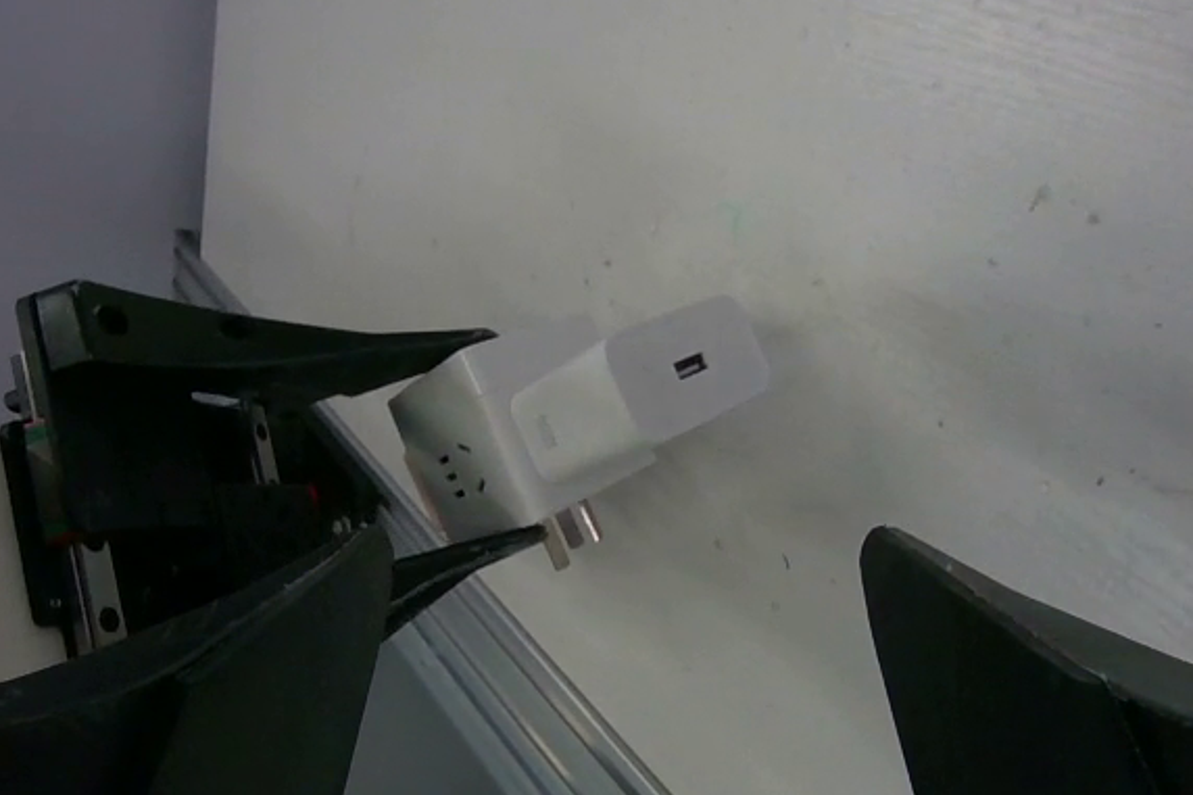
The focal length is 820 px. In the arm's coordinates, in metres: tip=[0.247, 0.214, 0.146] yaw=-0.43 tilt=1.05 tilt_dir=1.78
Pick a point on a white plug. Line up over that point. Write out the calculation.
White plug: at (537, 416)
Going straight down, the gripper lands at: (959, 472)
Error right in the picture ≈ -0.087 m
Error up in the picture ≈ 0.016 m
Picture right, in the arm's axes = (cos(yaw), sin(yaw)) = (cos(-0.43), sin(-0.43)) = (0.909, -0.417)
Picture up, in the arm's axes = (-sin(yaw), cos(yaw)) = (0.417, 0.909)
Move = error right × picture right + error up × picture up = -0.087 × (0.909, -0.417) + 0.016 × (0.417, 0.909) = (-0.072, 0.051) m
New position = tip + move = (0.247, 0.214) + (-0.072, 0.051) = (0.175, 0.265) m
Length of the move = √((-0.072)² + 0.051²) = 0.088 m
Already lined up (within 0.02 m)? 0.088 ≥ 0.02, so no
